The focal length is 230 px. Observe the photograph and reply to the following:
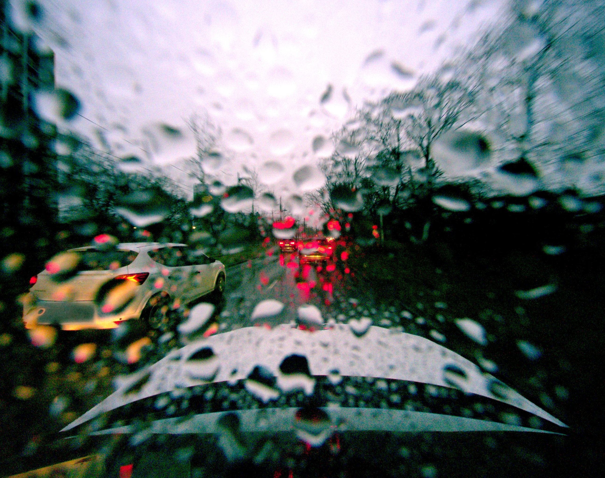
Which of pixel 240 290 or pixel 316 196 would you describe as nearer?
pixel 240 290

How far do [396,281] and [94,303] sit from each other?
256 inches

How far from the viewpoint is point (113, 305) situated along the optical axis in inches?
114

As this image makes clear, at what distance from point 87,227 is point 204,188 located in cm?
2966

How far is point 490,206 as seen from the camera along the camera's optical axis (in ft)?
31.5

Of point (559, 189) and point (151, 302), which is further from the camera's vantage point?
point (559, 189)

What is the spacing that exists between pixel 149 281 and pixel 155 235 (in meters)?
44.1

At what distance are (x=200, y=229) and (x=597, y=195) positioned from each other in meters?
16.1

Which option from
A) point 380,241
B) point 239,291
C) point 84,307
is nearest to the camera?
point 84,307

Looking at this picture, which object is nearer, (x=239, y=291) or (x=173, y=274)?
(x=173, y=274)

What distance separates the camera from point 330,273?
1119cm

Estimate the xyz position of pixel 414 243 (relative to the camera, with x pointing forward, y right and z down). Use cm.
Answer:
(1212, 578, 33)

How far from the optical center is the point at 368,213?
3545 cm

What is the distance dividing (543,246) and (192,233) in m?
57.7

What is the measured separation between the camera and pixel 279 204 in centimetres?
3248

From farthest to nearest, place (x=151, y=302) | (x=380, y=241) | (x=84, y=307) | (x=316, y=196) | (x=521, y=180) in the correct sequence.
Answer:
(x=316, y=196) → (x=380, y=241) → (x=521, y=180) → (x=151, y=302) → (x=84, y=307)

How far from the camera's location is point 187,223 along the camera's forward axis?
2282 inches

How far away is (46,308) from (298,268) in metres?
9.12

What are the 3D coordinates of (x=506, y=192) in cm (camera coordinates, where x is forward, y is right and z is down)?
(955, 841, -189)

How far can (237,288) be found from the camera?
7.01 meters

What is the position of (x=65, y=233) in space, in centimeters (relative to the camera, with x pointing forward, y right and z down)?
(2621, -2798, -53)

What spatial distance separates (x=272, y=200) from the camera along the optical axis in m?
32.7

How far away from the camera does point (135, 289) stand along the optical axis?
3255 millimetres
